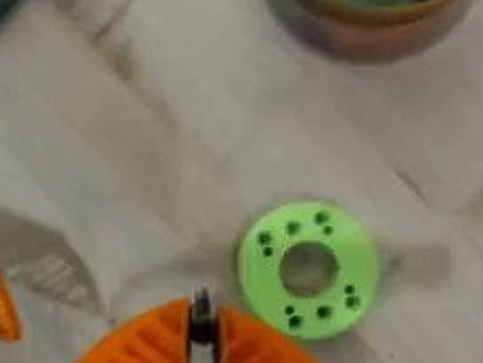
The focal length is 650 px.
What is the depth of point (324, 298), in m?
0.410
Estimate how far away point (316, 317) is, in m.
0.424
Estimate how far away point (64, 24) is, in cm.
42.5
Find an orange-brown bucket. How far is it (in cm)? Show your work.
Position in the image: (361, 31)
Opposite edges: (277, 16), (462, 16)
Apparent size = 462 − 277 = 185 px
Real size ≈ 11.7 cm
Distance = focal length × real size ÷ apparent size = 650 × 11.7 ÷ 185 = 41.1 cm
